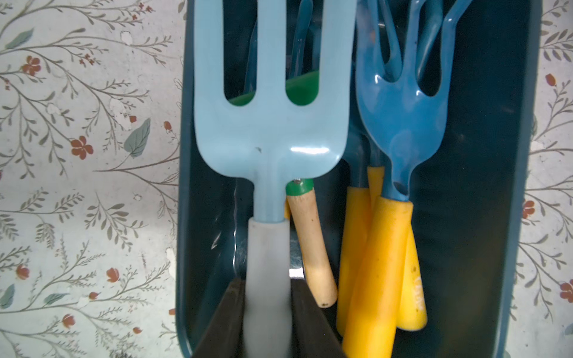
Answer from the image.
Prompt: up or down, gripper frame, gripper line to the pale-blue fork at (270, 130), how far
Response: Up 6.7 cm.

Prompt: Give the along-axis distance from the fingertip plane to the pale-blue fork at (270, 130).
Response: 1.9 cm.

